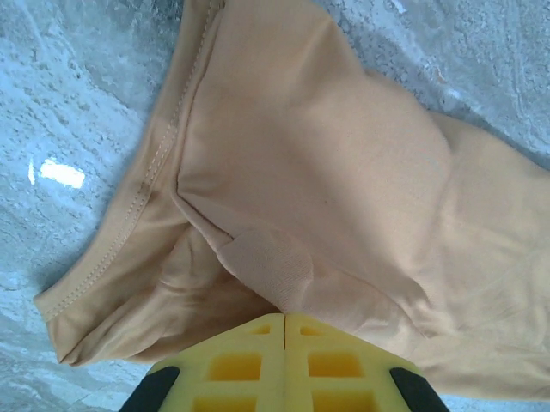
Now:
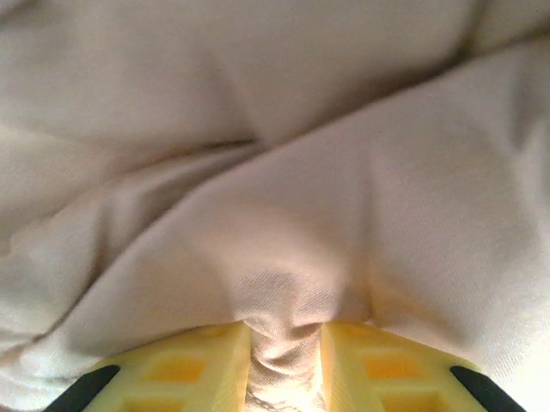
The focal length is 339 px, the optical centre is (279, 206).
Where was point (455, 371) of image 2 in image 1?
on the gripper
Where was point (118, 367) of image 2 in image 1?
on the gripper
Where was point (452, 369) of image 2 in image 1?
on the gripper
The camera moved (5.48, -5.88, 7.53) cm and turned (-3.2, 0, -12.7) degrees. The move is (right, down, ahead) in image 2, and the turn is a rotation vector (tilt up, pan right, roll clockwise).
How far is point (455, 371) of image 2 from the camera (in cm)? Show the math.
In image 1: it moves with the camera, so can't triangulate
Estimated depth ≈ 6.2 cm
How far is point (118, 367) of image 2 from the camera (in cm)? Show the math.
In image 1: it moves with the camera, so can't triangulate
Estimated depth ≈ 6.3 cm
